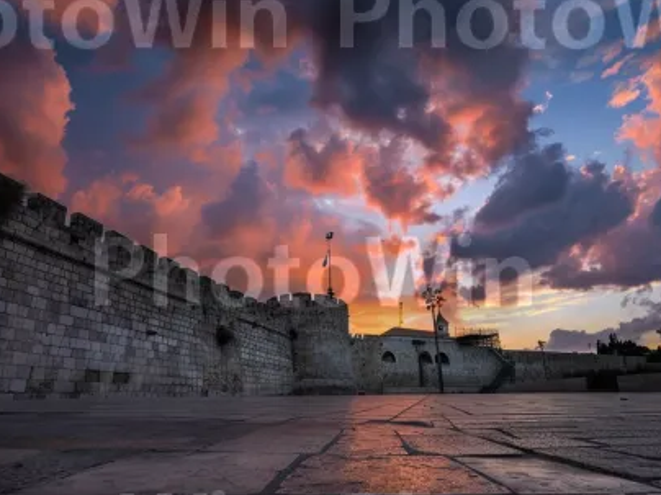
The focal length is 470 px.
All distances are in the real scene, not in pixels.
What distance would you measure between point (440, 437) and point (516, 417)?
1.74 metres

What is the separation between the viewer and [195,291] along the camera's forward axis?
15.1 metres

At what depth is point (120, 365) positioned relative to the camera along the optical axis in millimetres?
11149

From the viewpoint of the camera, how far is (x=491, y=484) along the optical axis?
4.02 ft

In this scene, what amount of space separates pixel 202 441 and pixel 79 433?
33.3 inches

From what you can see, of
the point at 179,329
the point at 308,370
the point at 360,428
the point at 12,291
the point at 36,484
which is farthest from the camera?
the point at 308,370

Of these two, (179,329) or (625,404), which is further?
(179,329)

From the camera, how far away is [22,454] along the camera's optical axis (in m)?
1.67

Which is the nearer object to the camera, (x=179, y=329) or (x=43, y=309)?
(x=43, y=309)

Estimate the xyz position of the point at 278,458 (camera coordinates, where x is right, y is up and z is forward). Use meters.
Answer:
(-0.19, -0.78, 1.66)

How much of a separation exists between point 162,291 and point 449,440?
40.5 ft

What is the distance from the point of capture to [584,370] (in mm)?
50880

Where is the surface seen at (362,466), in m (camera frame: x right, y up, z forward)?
(0.10, -0.72, 1.49)

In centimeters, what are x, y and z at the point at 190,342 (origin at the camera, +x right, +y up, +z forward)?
(-447, -305, 1448)

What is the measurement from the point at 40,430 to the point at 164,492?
2.07m

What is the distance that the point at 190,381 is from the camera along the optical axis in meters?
14.1

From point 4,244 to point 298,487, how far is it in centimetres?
970

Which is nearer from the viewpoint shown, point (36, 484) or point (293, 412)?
point (36, 484)

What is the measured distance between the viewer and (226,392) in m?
16.1

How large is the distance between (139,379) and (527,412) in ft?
33.4

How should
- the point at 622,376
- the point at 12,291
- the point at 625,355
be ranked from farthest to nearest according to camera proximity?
the point at 625,355
the point at 622,376
the point at 12,291

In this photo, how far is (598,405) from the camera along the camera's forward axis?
5893 millimetres

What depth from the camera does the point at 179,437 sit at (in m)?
2.36
